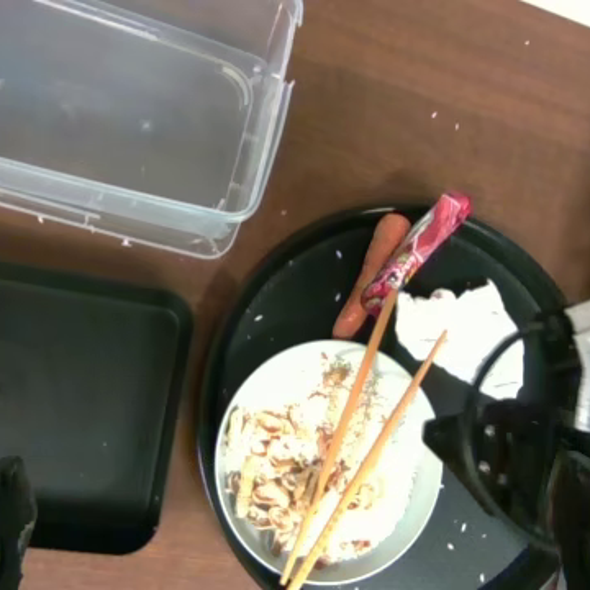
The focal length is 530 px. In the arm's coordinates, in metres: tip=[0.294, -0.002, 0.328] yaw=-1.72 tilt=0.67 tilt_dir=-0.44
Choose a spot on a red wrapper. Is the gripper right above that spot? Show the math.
Red wrapper: pixel (420, 246)
Spot straight below the gripper: (198, 414)
Error right in the image ≈ 0.178 m
Error up in the image ≈ 0.141 m
Image right, in the arm's axes = (cos(yaw), sin(yaw)) = (cos(-1.72), sin(-1.72)) = (-0.149, -0.989)
Image up, in the arm's axes = (-sin(yaw), cos(yaw)) = (0.989, -0.149)
Move = error right × image right + error up × image up = 0.178 × (-0.149, -0.989) + 0.141 × (0.989, -0.149) = (0.113, -0.197) m
New position = tip + move = (0.294, -0.002) + (0.113, -0.197) = (0.407, -0.199) m
Length of the move = √(0.113² + (-0.197)²) = 0.227 m
Lined up (within 0.02 m)? 0.227 ≥ 0.02, so no
